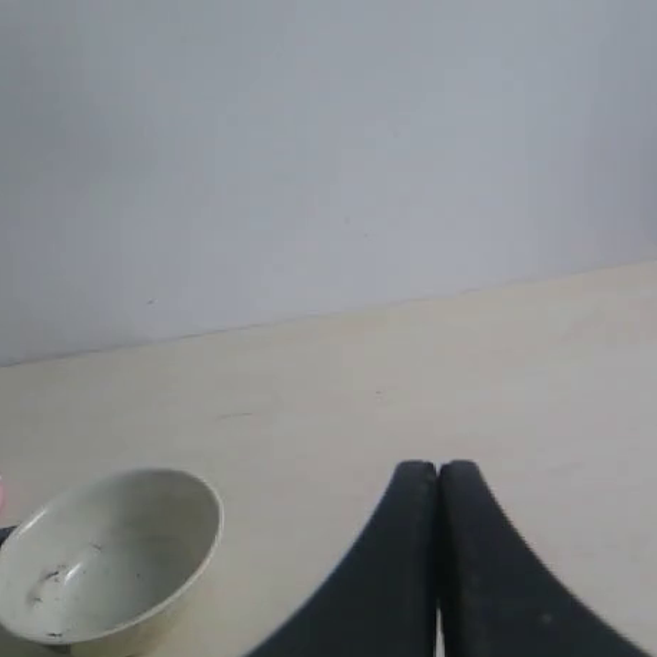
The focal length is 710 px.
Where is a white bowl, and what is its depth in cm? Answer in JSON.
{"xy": [105, 561], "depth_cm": 44.7}
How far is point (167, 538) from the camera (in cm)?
45.3
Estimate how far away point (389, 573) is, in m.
0.08
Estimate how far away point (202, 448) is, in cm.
55.0
